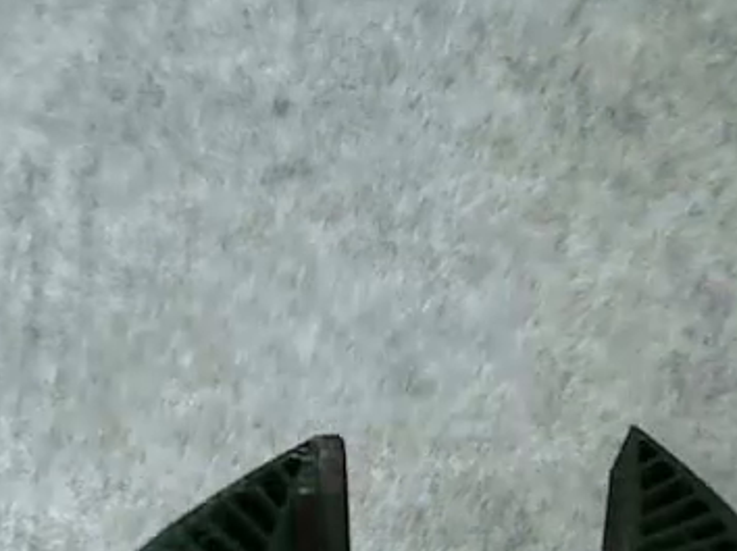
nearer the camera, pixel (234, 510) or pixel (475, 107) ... pixel (234, 510)
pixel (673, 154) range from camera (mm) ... 213
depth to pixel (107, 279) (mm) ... 222
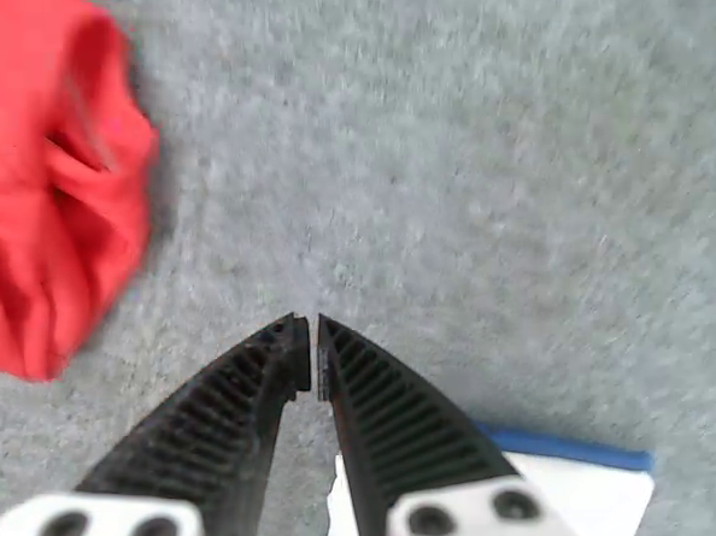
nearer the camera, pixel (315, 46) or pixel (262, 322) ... pixel (315, 46)
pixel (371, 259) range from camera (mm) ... 232
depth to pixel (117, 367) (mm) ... 232
